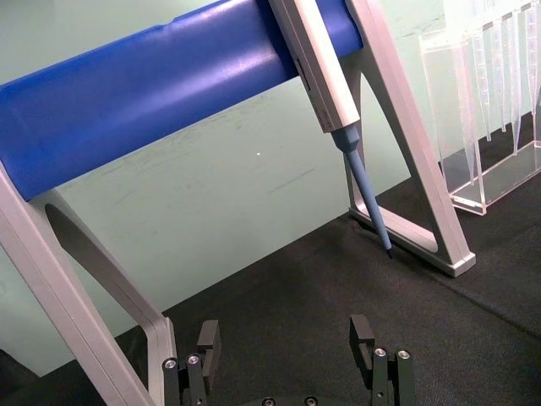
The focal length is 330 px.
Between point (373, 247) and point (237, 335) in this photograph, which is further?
point (373, 247)

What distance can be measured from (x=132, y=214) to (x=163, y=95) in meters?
0.487

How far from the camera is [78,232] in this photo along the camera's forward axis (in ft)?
0.876

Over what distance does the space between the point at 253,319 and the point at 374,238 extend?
0.526 ft

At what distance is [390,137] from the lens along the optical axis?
0.817 metres

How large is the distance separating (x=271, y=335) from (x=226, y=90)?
22.3 cm

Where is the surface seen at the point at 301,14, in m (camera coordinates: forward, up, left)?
(0.208, 0.115, -0.019)

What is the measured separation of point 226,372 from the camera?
296 millimetres

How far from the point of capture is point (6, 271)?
604 millimetres

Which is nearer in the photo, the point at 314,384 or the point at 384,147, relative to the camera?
the point at 314,384

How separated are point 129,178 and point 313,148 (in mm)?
388

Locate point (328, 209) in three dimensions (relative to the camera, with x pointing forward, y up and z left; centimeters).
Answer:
(81.6, -2.8, -13.8)

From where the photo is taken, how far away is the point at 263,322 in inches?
13.05

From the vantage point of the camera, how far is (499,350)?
0.227 meters

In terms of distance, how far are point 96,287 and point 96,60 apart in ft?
1.934

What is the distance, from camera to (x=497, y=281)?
10.73 inches

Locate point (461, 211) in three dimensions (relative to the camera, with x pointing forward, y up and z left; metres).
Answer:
(0.352, -0.015, -0.202)

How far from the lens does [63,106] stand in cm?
20.9

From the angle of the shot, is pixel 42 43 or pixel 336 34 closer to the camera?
pixel 336 34

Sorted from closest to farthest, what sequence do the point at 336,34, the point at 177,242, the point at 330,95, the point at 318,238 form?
the point at 330,95 < the point at 336,34 < the point at 318,238 < the point at 177,242

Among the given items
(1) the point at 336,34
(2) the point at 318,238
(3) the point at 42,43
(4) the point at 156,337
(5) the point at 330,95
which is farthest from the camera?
(3) the point at 42,43

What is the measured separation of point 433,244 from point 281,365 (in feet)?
0.601

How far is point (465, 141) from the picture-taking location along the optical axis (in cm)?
33.2
